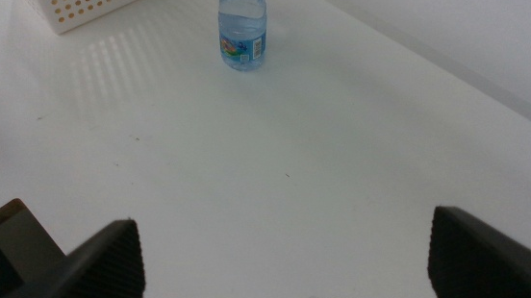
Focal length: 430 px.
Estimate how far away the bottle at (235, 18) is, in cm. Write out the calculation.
Real span: about 6.2 cm
Endpoints: (218, 18), (265, 18)
Apparent span = 265 - 218 = 47 px
Depth = focal length * real span / apparent span = 430 * 6.2 / 47 = 56.7 cm
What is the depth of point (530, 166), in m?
0.558
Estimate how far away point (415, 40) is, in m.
0.740
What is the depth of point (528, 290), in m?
0.081
